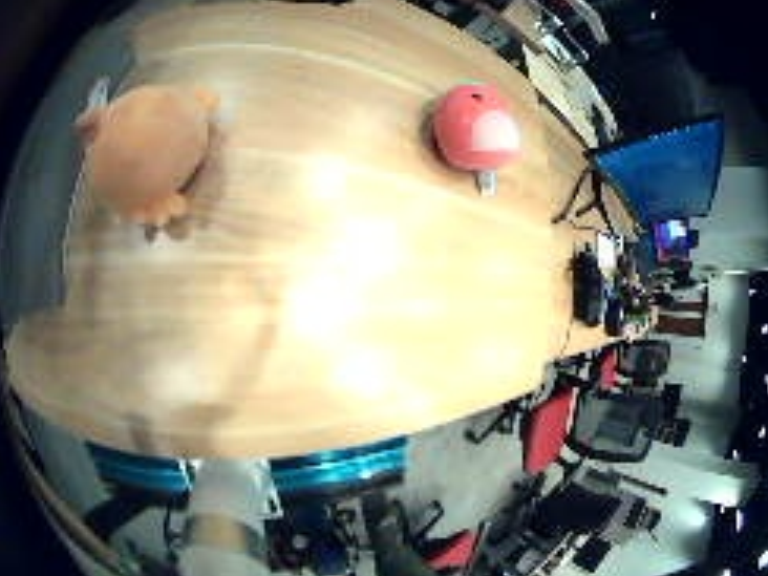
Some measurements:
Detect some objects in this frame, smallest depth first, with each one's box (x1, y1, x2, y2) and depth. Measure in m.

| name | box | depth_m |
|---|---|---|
| red office chair | [522, 387, 579, 475] | 0.979 |
| red office chair | [595, 346, 620, 393] | 1.600 |

